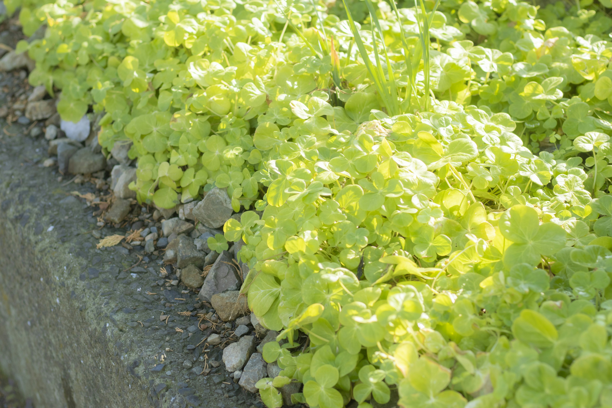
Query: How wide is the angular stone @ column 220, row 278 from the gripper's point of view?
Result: ~3.0 centimetres
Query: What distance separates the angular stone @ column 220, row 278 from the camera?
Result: ~54.1 centimetres
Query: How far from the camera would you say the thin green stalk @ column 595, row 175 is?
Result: ~51.0 centimetres
